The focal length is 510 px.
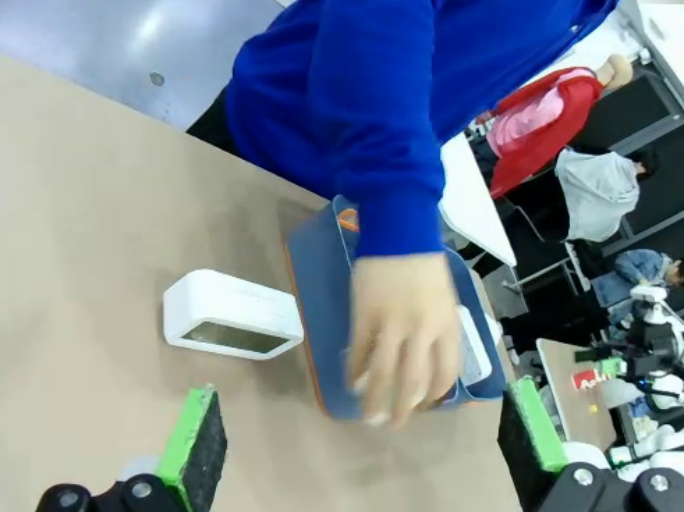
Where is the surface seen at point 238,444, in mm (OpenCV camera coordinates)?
(-101, 182, 459)

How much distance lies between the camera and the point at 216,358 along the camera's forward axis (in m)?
0.488

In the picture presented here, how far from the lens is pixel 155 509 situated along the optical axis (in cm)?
8.9

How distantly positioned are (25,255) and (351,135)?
0.995 ft

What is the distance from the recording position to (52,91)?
0.449m

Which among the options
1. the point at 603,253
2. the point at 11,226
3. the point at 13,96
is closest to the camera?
the point at 11,226

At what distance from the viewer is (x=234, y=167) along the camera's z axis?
649mm

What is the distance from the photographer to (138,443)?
1.234 ft

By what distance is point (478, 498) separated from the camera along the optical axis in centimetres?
76.9

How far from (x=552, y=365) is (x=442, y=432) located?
1401 mm

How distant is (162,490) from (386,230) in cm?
35.9

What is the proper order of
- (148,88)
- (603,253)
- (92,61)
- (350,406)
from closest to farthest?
(350,406)
(92,61)
(148,88)
(603,253)

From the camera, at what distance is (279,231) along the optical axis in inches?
26.22

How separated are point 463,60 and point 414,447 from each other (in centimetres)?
54.8

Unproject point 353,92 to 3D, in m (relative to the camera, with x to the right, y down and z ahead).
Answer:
(0.009, -0.150, 0.448)

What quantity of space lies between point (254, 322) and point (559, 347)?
208.3cm

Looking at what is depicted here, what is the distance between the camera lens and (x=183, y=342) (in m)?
0.450

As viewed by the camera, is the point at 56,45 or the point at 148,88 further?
the point at 148,88

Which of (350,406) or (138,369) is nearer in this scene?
(138,369)

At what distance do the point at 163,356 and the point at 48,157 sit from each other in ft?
0.720

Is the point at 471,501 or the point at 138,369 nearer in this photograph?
the point at 138,369

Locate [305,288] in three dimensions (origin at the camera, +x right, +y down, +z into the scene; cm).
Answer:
(-4.5, 4.0, 62.2)

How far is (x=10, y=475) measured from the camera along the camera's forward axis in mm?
277
